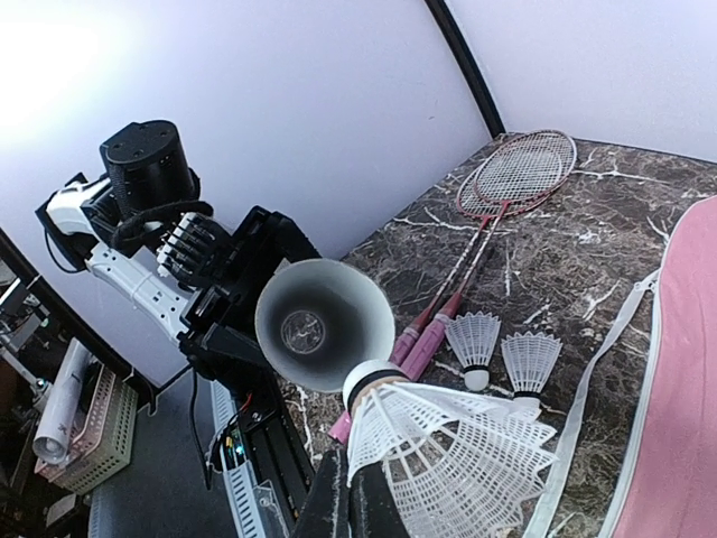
**Question:** Where along the depth axis is point <250, 128>, counting from the camera? Measure in centimetres. Round it. Leave out the unit.
**Answer:** 66

**Question:** Where along the depth axis is point <562, 19>, counting from the camera? Measure in centimetres. Round it. Leave out the unit.
**Answer:** 49

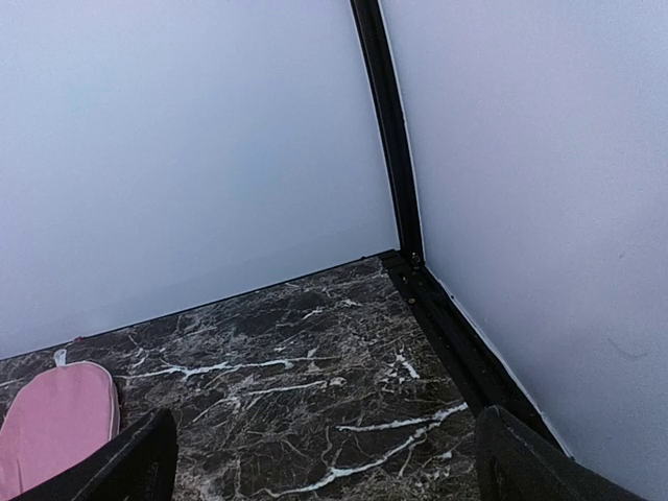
**Question:** Where along the depth axis is point <106, 458>, counting from the camera? Measure in centimetres. Round it. Leave out the unit.
**Answer:** 6

**Question:** Where along the depth axis is point <89, 299>, counting from the camera? Measure in centimetres. Round it. Leave out the unit.
**Answer:** 53

